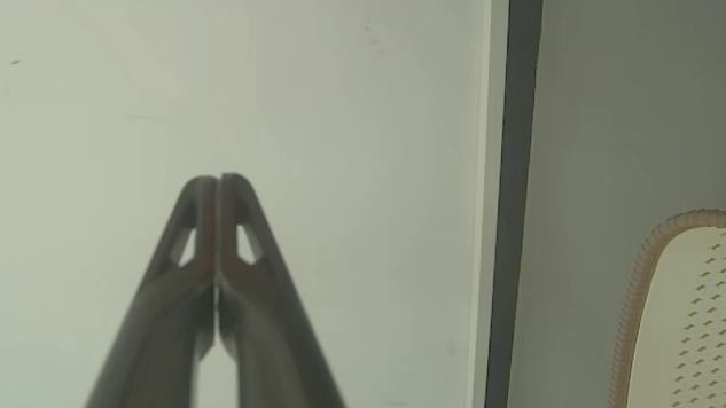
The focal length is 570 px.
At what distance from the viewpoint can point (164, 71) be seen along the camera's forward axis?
55.2 cm

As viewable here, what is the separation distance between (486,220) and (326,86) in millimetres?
298

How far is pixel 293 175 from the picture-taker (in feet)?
2.167

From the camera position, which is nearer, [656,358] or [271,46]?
[656,358]

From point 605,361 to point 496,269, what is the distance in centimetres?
16.5

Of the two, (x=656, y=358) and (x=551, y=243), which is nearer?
(x=656, y=358)

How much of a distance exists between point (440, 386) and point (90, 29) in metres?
0.709

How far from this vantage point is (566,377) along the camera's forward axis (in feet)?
2.726

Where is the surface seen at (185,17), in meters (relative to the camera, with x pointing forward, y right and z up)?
(0.536, -0.175, 0.187)

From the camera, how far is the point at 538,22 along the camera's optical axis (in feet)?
2.239

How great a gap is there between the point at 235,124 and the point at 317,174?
11.9 centimetres

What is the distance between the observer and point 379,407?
2.898 ft

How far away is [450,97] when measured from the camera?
69.1 cm

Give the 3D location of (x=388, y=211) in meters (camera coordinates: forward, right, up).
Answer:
(0.732, 0.029, -0.009)

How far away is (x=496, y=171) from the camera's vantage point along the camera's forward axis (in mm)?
755

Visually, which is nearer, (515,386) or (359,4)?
(359,4)

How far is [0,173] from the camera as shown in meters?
0.535

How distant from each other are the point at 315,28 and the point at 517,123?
29.0cm

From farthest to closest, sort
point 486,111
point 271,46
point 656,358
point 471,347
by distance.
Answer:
1. point 471,347
2. point 486,111
3. point 271,46
4. point 656,358

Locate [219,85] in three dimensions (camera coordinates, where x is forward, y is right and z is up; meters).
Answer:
(0.580, -0.150, 0.127)

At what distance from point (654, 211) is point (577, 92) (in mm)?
150

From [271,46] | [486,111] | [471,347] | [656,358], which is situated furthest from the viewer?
[471,347]

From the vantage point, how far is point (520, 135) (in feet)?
2.463
